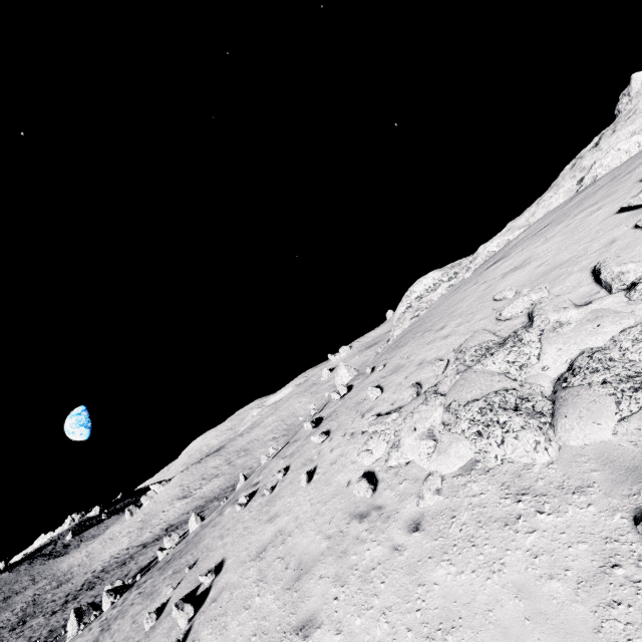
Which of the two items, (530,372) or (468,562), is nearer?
(468,562)

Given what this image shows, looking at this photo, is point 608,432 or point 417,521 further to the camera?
point 417,521

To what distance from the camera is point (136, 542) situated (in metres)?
54.1

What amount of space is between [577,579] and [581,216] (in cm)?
1187

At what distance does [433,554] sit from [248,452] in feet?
221

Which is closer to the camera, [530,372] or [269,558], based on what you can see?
[530,372]

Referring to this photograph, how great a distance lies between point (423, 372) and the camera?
9.90 m

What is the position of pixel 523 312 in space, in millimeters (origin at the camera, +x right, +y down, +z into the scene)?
(5293, -223, 8406)

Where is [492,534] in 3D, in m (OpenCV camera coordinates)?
(2.31, 2.88, 4.34)

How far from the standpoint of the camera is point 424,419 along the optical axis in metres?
6.77

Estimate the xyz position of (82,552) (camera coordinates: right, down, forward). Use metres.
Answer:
(-52.23, 50.69, 70.38)

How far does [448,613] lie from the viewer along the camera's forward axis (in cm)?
391

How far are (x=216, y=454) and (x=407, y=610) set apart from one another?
84.8 metres

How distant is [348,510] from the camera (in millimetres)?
6879

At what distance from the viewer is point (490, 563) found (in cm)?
406

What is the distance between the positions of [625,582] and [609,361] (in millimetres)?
3118

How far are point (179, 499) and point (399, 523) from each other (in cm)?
7318

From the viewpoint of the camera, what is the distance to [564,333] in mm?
6059

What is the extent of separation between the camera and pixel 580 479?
4.16 m

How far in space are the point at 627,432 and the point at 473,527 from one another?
92.3 inches

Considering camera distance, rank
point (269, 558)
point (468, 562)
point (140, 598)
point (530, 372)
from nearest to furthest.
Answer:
point (468, 562), point (530, 372), point (269, 558), point (140, 598)

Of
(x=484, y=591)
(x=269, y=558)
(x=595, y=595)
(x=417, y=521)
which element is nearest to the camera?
(x=595, y=595)

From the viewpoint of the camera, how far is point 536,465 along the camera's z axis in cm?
471
